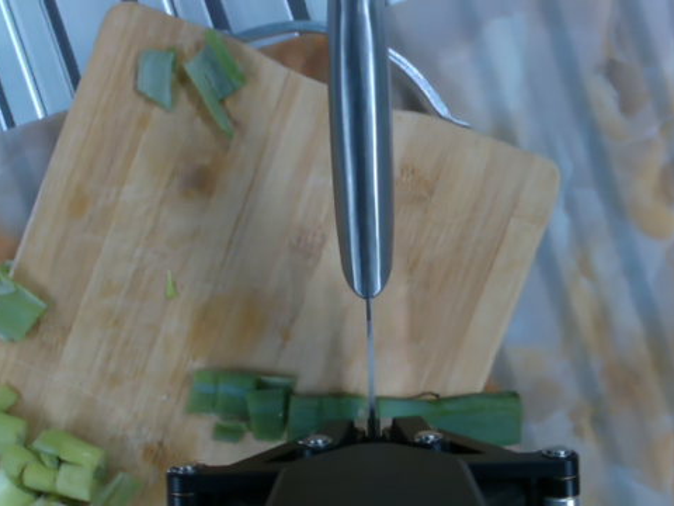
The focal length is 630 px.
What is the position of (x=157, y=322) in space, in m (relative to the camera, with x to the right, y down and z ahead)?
(-0.088, 0.034, 0.320)

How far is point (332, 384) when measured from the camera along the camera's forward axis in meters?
0.312

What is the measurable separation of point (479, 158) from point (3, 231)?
0.245 metres

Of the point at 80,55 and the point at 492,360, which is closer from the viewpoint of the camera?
the point at 492,360

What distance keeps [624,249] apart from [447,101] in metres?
0.118

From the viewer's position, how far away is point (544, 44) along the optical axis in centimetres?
31.9

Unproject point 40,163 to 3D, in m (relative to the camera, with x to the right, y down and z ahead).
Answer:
(-0.151, -0.045, 0.337)

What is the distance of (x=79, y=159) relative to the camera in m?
0.323

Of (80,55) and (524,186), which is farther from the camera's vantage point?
(80,55)

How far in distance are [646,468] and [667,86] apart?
7.75 inches

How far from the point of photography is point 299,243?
0.317 m

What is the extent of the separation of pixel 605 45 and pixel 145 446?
1.003 ft

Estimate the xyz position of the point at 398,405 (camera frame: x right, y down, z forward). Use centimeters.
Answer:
(3.0, 7.4, 30.7)

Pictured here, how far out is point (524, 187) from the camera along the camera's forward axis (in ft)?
1.004

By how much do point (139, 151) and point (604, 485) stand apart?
0.291 meters

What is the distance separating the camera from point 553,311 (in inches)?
12.63

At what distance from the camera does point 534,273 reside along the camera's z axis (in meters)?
0.321

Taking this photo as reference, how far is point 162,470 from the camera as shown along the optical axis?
318mm

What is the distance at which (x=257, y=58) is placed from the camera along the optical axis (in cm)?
31.8

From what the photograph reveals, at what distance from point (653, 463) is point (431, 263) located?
157 millimetres
